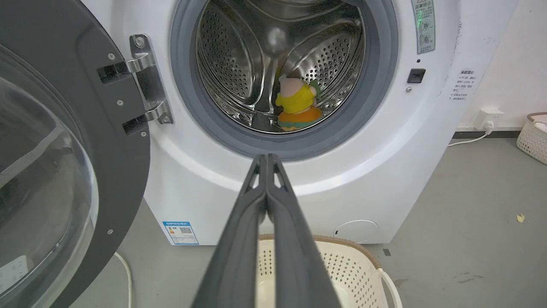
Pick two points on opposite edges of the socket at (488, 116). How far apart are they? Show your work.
Actual span ~ 11.2 cm
Endpoints: (481, 130), (494, 107)
Span in the image = sqrt((494 - 481)**2 + (130 - 107)**2) = 26 px
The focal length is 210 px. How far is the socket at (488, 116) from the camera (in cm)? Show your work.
Distance = focal length * actual span / span in the image = 210 * 11.2 / 26 = 90.5 cm
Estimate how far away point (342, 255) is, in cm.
46.2
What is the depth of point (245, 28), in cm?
62.0
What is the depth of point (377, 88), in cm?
32.9
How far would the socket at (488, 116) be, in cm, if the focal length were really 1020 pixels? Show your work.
Distance = focal length * actual span / span in the image = 1020 * 11.2 / 26 = 439.4 cm
